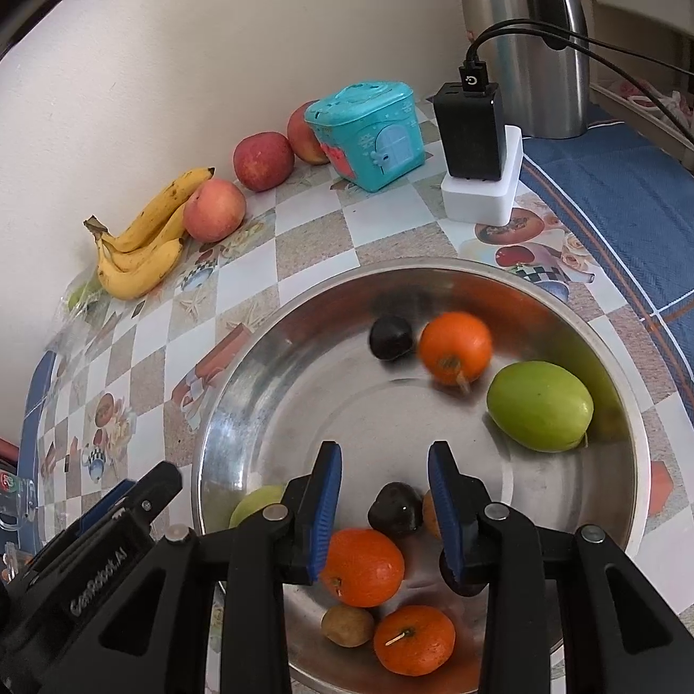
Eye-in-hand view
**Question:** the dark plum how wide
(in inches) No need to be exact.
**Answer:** Approximately 1 inch

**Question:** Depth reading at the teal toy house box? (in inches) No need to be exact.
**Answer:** Approximately 8 inches

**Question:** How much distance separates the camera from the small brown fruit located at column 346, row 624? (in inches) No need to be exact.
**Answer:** Approximately 5 inches

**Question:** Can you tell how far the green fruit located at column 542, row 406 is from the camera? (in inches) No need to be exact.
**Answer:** Approximately 5 inches

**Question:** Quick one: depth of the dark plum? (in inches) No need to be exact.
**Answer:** Approximately 7 inches

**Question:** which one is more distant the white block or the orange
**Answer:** The white block

